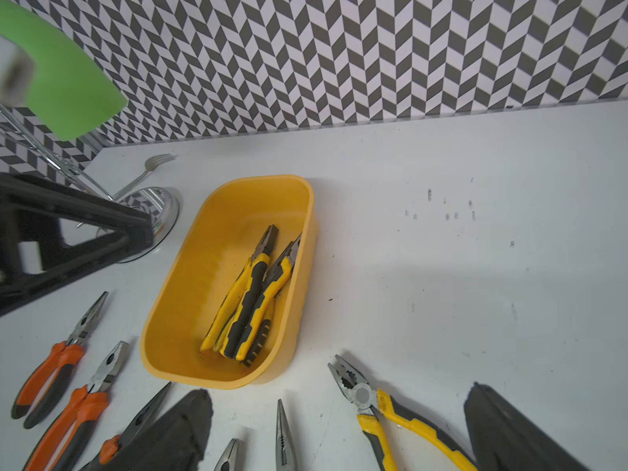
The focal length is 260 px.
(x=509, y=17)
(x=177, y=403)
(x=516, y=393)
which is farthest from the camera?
(x=509, y=17)

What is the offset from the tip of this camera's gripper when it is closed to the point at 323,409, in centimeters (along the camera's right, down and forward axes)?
(0.4, 11.3, 17.1)

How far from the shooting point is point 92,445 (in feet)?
0.939

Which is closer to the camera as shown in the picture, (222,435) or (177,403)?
(177,403)

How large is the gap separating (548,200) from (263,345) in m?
0.392

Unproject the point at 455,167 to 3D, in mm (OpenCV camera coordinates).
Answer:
(213, -96, 400)

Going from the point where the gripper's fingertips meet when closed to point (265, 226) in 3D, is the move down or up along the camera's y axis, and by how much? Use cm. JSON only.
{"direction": "up", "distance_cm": 6.6}

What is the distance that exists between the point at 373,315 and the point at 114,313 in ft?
1.217

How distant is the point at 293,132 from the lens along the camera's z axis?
54.2cm

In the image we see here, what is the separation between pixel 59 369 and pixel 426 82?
25.01 inches

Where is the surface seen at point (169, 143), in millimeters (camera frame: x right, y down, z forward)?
(-333, -196, 613)

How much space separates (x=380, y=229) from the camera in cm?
36.5

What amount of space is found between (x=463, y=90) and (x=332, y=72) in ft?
0.682

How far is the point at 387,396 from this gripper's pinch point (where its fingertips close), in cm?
18.5

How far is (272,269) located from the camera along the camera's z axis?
344 millimetres

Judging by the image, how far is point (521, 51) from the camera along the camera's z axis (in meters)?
0.361

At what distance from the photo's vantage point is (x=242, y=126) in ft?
1.890

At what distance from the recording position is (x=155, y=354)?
0.905ft

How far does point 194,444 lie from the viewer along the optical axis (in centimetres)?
8.2

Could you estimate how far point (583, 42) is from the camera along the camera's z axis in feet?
1.110

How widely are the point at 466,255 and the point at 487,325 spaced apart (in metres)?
0.079

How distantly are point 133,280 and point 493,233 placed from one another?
0.515m

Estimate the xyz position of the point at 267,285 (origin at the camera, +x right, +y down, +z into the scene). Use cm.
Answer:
(-5.8, 6.0, 32.9)

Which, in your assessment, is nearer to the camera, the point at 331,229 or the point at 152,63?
the point at 331,229

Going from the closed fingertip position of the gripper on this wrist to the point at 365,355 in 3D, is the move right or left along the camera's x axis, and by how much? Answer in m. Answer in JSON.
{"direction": "right", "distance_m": 0.051}

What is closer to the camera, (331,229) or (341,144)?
(331,229)

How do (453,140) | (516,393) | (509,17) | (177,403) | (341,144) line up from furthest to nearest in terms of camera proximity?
1. (341,144)
2. (453,140)
3. (509,17)
4. (516,393)
5. (177,403)
